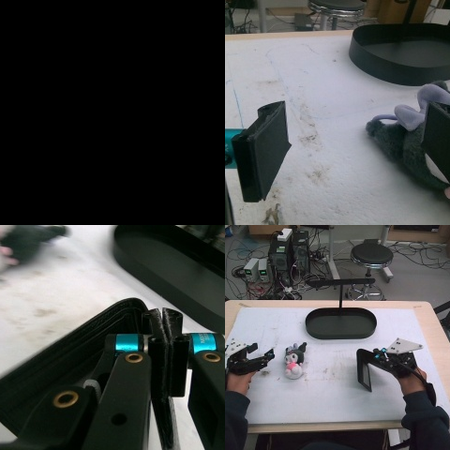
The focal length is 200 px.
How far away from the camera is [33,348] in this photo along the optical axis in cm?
22.9

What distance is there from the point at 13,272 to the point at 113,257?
0.147m

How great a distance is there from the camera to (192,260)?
1.187 feet

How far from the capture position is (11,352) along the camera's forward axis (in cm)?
22.4

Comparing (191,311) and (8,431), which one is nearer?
(8,431)

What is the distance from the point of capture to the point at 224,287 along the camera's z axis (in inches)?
12.73

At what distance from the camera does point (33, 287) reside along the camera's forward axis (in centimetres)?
28.3

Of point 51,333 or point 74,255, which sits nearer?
point 51,333

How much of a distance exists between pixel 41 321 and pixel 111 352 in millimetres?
181

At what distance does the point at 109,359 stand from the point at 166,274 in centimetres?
28.3

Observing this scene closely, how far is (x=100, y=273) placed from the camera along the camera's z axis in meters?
0.313

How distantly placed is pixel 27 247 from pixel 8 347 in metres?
0.134

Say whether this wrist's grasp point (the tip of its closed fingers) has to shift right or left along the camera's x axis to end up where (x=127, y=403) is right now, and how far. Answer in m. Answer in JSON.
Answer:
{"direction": "left", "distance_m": 0.022}

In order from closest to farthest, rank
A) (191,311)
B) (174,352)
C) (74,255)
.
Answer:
(174,352)
(191,311)
(74,255)

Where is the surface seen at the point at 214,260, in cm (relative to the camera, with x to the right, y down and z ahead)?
(18.3, -14.0, 34.4)

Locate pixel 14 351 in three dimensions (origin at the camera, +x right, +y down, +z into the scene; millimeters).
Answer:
(-99, 14, 225)

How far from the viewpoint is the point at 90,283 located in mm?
297

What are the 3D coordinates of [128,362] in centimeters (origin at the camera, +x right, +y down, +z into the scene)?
(0.6, 0.9, 7.4)

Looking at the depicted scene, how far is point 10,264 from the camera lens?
0.297 m

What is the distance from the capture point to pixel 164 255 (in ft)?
1.183

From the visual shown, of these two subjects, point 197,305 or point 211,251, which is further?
point 211,251

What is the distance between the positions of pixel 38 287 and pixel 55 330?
7.6 centimetres

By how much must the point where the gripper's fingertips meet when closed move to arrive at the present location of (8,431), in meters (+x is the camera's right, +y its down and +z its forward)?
(-0.110, 0.071, 0.071)

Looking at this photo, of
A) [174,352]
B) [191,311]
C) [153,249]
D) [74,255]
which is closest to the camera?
[174,352]

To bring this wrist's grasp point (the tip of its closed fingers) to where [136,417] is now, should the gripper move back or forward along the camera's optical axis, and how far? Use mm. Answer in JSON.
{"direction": "back", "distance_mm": 58}

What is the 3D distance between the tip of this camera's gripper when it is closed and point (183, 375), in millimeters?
23
